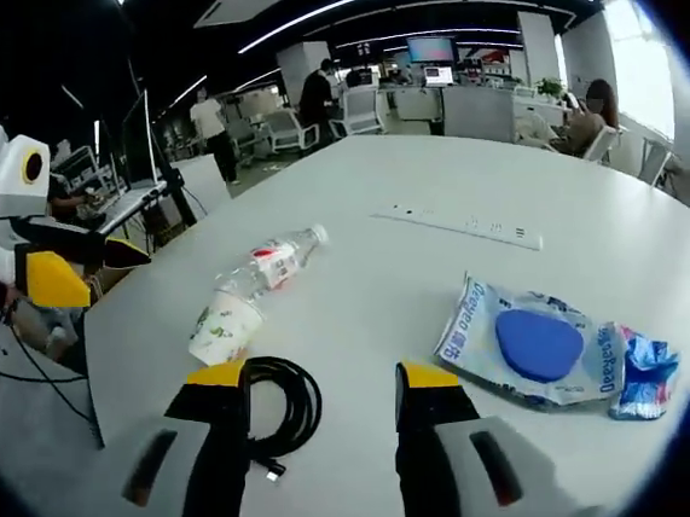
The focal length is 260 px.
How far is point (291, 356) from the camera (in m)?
0.255
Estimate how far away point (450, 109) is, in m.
1.229
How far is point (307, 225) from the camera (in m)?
0.479
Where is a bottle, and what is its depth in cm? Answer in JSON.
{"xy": [283, 255], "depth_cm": 33.7}
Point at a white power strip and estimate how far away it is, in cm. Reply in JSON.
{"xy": [470, 225], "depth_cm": 35.5}
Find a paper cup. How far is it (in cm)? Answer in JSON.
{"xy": [226, 325], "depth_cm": 24.5}
